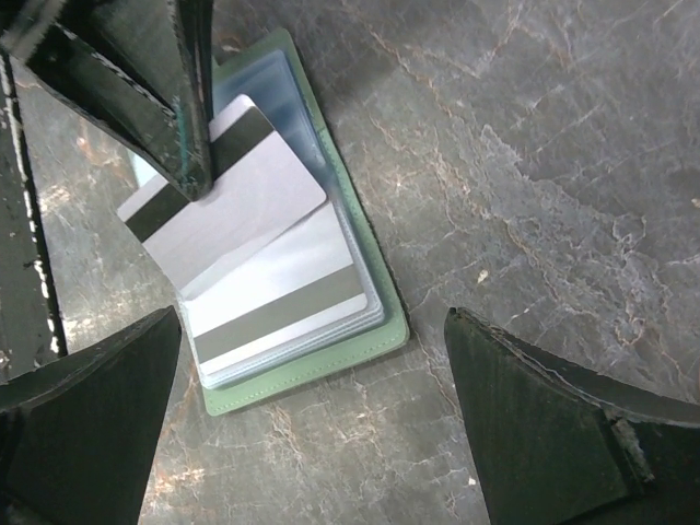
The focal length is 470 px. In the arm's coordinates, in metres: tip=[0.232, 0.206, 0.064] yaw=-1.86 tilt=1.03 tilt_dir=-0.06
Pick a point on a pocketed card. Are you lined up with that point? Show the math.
Pocketed card: pixel (200, 235)
Spot straight below the gripper: (351, 315)
Gap right in the picture ≈ -0.068 m
Gap up in the picture ≈ 0.035 m
Picture right, in the arm's axes = (cos(yaw), sin(yaw)) = (cos(-1.86), sin(-1.86)) = (-0.285, -0.958)
Picture up, in the arm's axes = (-sin(yaw), cos(yaw)) = (0.958, -0.285)
Move = gap right × picture right + gap up × picture up = -0.068 × (-0.285, -0.958) + 0.035 × (0.958, -0.285) = (0.053, 0.055) m
Goal = tip + move = (0.232, 0.206) + (0.053, 0.055) = (0.285, 0.261) m
Length of the move = √(0.053² + 0.055²) = 0.076 m
Lined up (within 0.02 m)? 0.076 ≥ 0.02, so no
